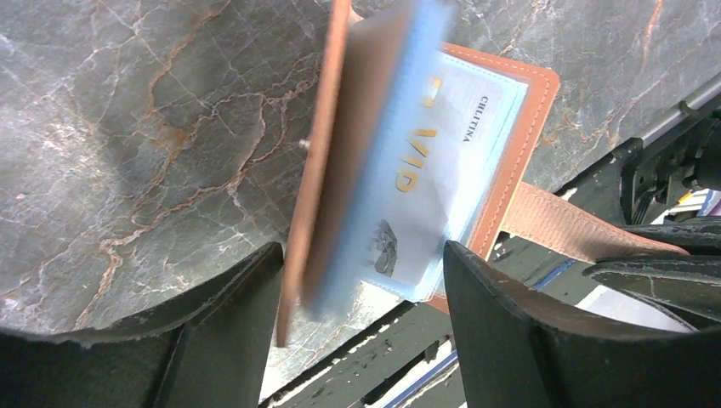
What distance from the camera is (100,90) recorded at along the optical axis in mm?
118

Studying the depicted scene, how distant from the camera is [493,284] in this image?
0.320 feet

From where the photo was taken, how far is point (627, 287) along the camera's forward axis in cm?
12.6

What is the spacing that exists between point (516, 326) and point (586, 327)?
14 mm

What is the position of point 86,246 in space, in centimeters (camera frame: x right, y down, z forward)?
(-10.0, 1.5, 13.0)

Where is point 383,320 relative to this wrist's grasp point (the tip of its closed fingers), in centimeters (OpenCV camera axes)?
(1.2, 4.8, 6.4)

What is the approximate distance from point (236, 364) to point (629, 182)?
0.31 m

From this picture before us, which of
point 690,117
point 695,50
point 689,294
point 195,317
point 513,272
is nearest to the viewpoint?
point 195,317

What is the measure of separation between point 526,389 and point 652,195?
308 mm

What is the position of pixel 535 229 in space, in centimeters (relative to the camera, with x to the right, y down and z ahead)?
(6.3, 0.9, 13.7)

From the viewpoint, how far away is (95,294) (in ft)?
0.45

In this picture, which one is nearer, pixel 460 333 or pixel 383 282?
pixel 460 333

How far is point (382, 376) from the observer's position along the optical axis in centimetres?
22.8

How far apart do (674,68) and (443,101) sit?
254 mm

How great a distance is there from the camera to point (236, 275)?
0.11 m

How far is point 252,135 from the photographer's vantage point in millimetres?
145

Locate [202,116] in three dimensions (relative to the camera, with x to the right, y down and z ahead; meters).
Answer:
(-0.060, -0.033, 0.134)

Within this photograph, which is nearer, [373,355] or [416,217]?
[416,217]

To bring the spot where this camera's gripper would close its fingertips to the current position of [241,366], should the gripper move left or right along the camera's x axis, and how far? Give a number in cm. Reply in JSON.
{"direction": "left", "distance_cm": 3.2}

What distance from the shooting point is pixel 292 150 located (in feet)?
0.51

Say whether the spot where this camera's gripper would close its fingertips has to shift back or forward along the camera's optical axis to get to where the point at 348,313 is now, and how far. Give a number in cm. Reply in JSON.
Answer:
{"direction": "forward", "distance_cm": 4.8}

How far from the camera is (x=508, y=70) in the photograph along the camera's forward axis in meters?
0.13

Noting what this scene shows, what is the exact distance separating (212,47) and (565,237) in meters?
0.14

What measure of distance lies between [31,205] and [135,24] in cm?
6.8

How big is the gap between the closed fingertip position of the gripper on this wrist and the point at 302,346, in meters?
0.07

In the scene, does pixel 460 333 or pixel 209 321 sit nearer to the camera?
pixel 209 321

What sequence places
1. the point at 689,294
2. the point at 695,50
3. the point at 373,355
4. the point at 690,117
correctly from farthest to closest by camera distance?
the point at 690,117, the point at 695,50, the point at 373,355, the point at 689,294
